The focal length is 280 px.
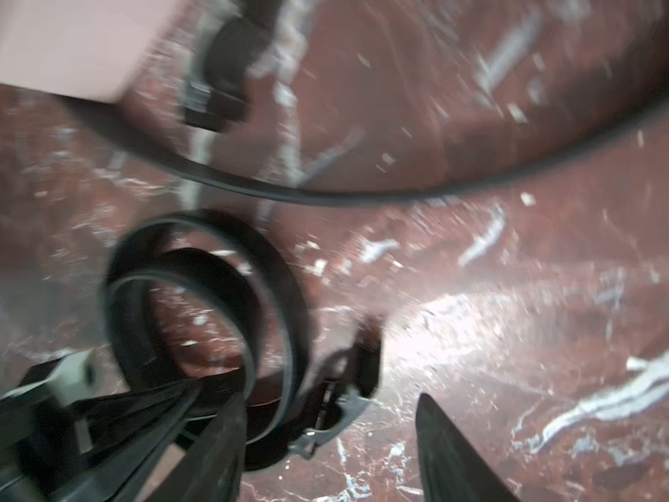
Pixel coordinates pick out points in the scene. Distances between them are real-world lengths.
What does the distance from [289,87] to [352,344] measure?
0.162 metres

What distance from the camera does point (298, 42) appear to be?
0.532ft

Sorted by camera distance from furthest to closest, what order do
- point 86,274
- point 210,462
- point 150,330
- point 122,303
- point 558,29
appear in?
point 86,274 → point 150,330 → point 122,303 → point 558,29 → point 210,462

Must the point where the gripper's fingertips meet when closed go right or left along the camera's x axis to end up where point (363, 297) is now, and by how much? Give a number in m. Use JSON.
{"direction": "right", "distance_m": 0.020}

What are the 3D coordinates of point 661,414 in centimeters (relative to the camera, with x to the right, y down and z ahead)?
(17.7, 8.3, 15.8)

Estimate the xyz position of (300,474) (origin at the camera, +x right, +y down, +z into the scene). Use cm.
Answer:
(-2.9, 17.9, 24.4)

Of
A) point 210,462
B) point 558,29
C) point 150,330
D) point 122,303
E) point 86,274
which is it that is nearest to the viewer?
point 210,462

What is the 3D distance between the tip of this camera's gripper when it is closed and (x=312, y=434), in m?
0.100

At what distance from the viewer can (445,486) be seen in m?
0.075

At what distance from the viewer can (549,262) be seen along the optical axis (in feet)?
0.506

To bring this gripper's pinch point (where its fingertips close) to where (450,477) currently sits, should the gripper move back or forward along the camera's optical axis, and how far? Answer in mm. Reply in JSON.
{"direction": "back", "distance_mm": 25}

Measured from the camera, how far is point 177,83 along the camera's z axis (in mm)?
189

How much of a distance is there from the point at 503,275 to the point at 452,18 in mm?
129

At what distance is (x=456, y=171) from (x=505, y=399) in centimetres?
13.5

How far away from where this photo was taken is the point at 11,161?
25.4 cm

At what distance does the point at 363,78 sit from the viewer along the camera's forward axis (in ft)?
0.517

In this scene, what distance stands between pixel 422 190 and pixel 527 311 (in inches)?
3.46

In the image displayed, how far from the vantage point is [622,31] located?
0.125 m

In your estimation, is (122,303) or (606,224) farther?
(122,303)

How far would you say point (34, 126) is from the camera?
23.5 centimetres

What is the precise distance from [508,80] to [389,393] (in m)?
0.189

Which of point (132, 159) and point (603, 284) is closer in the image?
point (603, 284)

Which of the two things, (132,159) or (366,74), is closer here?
(366,74)

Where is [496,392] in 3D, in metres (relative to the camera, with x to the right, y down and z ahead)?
(0.101, 0.082, 0.180)

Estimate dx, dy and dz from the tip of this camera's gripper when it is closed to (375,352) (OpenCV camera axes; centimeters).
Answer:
(2.9, 1.4, 9.6)

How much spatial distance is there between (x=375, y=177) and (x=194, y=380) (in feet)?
0.652

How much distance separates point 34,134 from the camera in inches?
9.34
